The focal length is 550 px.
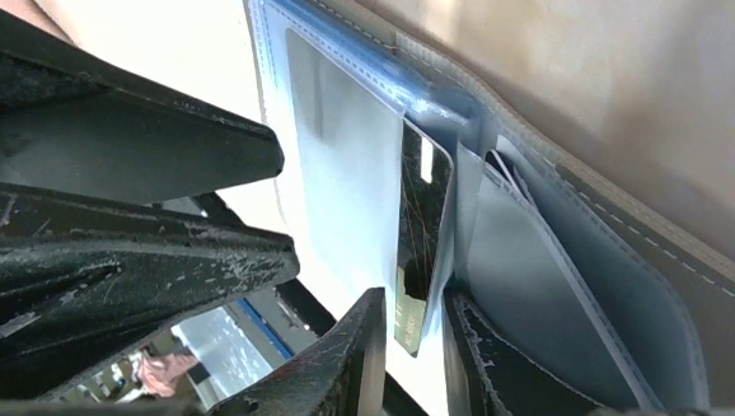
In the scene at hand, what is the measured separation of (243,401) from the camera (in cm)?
7.6

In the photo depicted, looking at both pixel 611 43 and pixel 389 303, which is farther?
pixel 389 303

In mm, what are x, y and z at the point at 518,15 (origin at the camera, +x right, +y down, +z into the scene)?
(24, -31, 87)

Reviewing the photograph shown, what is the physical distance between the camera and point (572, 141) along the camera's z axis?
90 millimetres

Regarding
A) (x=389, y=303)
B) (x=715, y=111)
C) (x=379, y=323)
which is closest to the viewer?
(x=715, y=111)

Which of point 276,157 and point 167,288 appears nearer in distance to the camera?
point 167,288

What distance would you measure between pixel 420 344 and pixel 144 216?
0.087m

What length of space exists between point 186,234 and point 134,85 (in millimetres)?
36

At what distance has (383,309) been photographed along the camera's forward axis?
0.463 feet

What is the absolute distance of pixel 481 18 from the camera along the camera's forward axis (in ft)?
0.307

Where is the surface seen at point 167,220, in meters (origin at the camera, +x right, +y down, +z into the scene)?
(-0.035, 0.002, 0.102)

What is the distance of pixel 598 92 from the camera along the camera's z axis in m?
0.081

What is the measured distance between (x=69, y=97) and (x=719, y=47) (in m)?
0.113

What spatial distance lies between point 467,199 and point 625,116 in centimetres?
3.8

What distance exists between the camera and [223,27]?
0.182 meters

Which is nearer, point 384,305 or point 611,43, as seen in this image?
point 611,43

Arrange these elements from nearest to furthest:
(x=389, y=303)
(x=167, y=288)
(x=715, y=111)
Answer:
(x=715, y=111)
(x=167, y=288)
(x=389, y=303)

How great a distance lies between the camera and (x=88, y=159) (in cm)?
12.8

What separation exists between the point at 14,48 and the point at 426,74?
75mm

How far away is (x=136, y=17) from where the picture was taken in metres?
0.251

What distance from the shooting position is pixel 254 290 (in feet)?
0.391

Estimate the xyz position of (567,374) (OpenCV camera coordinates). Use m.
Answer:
(0.040, 0.034, 0.106)

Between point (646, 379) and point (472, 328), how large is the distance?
34 millimetres
